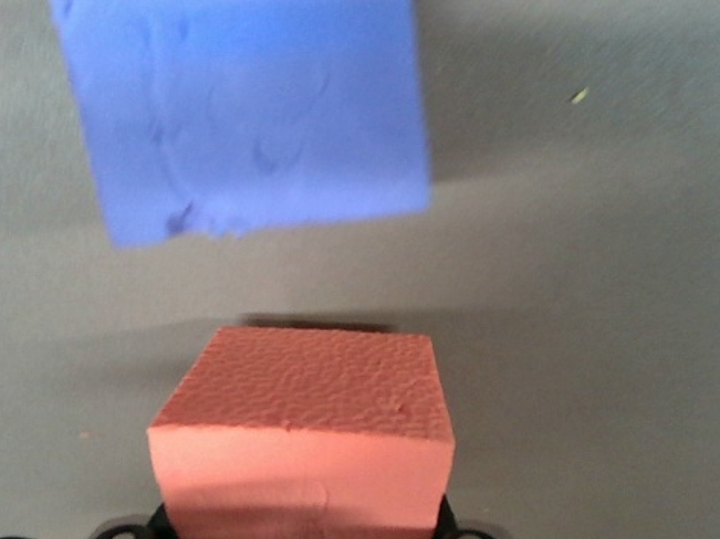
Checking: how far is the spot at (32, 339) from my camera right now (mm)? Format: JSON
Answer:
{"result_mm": 180}
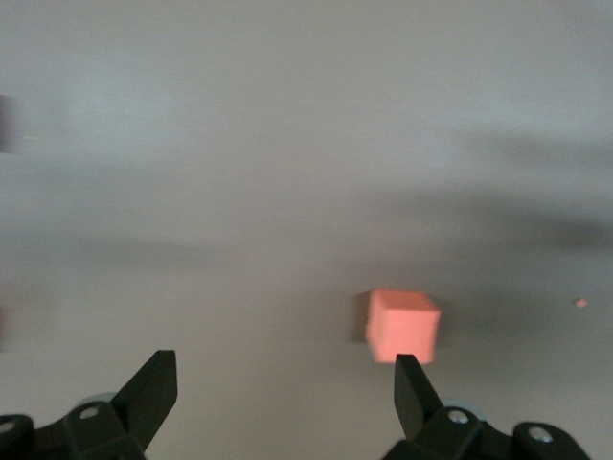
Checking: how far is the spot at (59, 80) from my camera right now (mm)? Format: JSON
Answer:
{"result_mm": 393}
